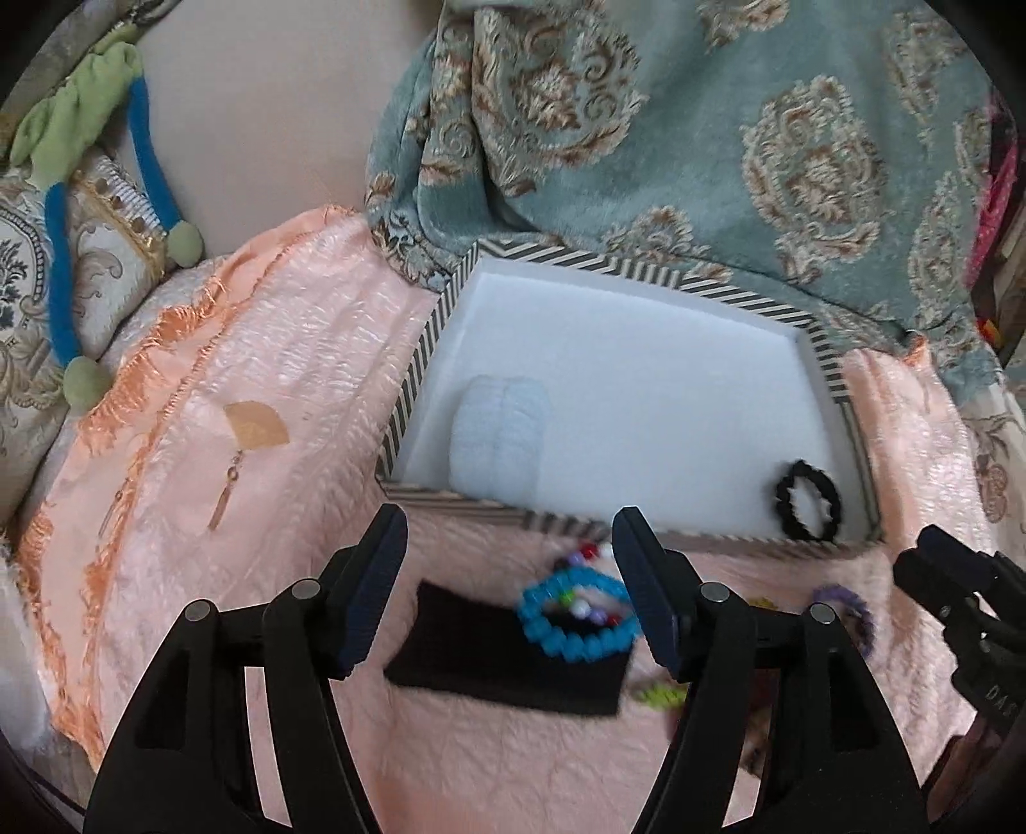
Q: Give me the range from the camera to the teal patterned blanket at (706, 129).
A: Approx. 26.8 centimeters.
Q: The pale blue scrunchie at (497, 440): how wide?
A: Approx. 4.8 centimeters.
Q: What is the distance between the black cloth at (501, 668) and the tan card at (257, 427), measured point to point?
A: Approx. 22.6 centimeters.
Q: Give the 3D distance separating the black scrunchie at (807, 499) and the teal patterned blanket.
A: Approx. 34.0 centimeters.
